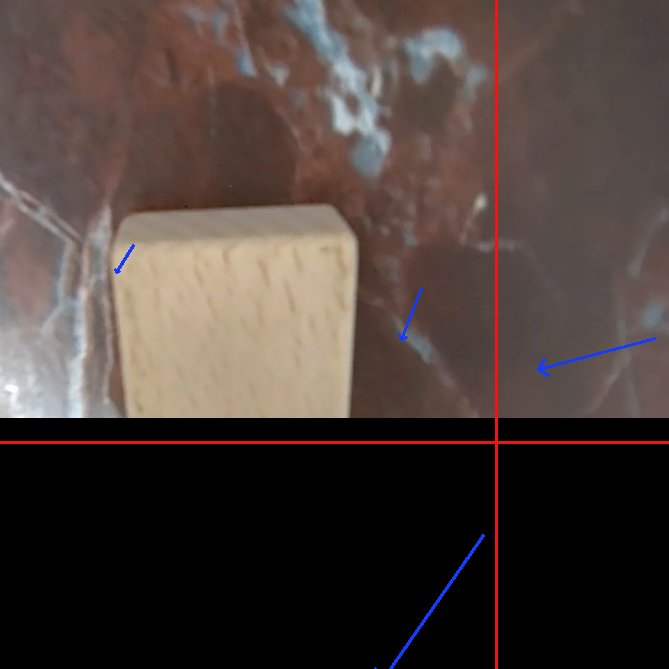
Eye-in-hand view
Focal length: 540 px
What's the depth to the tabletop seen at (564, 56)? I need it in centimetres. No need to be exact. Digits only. 8
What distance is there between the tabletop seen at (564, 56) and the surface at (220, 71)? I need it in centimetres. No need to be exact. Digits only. 5
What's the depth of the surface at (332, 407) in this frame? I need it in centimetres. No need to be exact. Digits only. 7
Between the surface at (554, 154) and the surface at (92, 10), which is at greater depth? surface at (554, 154)
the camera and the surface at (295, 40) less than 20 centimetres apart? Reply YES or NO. YES
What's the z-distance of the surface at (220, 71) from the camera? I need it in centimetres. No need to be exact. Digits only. 7
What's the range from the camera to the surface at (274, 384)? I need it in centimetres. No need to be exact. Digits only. 7
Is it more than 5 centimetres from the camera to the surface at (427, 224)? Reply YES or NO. YES
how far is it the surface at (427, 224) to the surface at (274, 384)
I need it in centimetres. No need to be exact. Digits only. 3
